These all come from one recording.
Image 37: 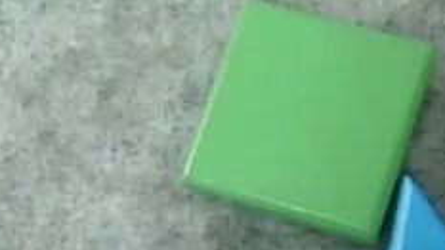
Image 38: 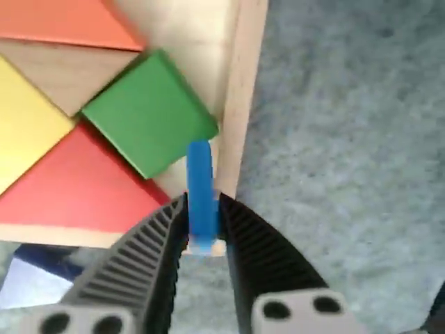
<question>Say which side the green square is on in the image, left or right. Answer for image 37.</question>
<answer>Right.</answer>
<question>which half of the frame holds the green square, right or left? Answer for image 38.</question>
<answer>Left.</answer>
